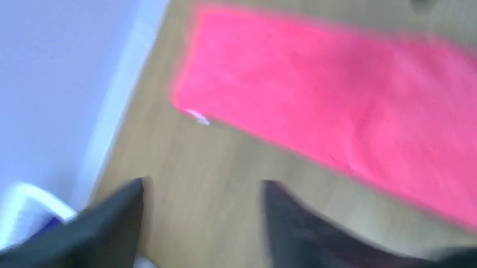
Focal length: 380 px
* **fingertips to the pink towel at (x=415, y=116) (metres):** 0.286
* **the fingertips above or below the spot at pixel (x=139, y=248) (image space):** above
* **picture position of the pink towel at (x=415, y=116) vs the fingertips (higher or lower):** higher
